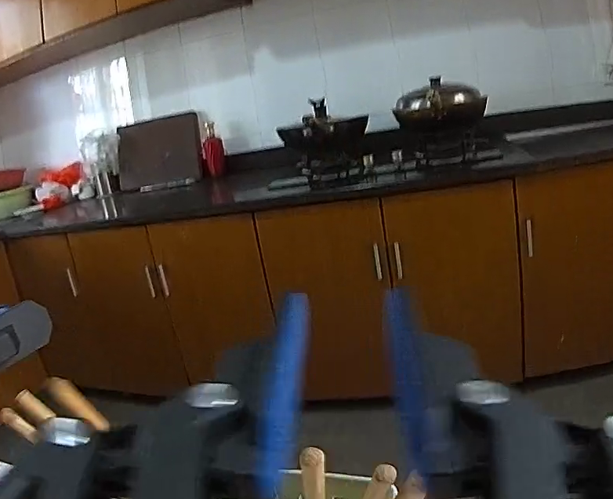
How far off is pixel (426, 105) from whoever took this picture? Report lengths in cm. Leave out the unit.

138.8

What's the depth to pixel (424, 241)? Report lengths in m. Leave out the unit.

1.326

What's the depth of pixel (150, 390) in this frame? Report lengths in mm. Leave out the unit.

1737

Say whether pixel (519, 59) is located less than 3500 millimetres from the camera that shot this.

Yes.

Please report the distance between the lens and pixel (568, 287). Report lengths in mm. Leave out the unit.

1271

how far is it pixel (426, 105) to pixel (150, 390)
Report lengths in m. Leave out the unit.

1.414

